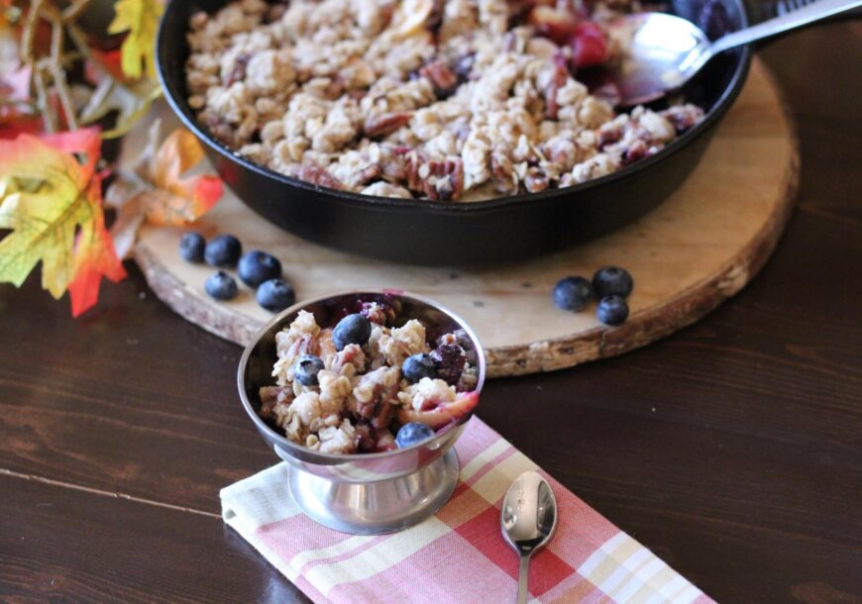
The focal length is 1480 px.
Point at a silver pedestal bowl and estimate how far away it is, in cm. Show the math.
Position in the image: (376, 472)
Edges: (330, 296), (387, 532)
Size in the image = √((387 − 330)² + (532 − 296)²) = 243 px
True size ≈ 9.2 cm
Distance = focal length × true size / size in the image = 1480 × 9.2 / 243 = 56.0 cm
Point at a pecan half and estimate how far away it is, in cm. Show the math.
Position in the image: (556, 85)
Edges: (549, 118), (562, 53)
Size in the image = √((562 − 549)² + (118 − 53)²) = 66 px
True size ≈ 3.1 cm
Distance = focal length × true size / size in the image = 1480 × 3.1 / 66 = 69.5 cm
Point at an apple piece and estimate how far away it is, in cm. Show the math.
Position in the image: (441, 411)
Edges: (399, 421), (478, 402)
Size in the image = √((478 − 399)² + (421 − 402)²) = 81 px
True size ≈ 2.9 cm
Distance = focal length × true size / size in the image = 1480 × 2.9 / 81 = 53.0 cm
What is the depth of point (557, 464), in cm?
60.0
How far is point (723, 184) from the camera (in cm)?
72.0
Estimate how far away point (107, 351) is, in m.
0.666
